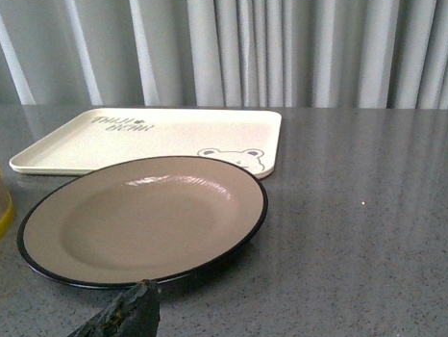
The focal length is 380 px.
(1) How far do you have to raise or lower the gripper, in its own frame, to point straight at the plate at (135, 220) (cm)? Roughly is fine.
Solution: down 14 centimetres
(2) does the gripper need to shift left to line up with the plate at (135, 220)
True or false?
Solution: true
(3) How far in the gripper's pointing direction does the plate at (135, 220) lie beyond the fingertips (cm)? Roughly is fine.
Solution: 26 centimetres
